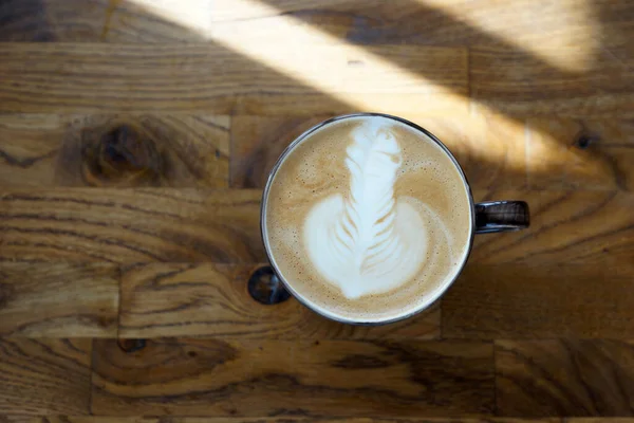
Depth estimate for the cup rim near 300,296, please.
44.5 centimetres from the camera.
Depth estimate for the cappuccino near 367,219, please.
45.0 centimetres from the camera.
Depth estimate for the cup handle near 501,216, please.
44.2 centimetres from the camera.
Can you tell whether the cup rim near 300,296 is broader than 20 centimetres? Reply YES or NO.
NO
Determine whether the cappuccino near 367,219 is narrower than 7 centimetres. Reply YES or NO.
NO
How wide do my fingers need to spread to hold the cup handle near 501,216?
1.5 centimetres
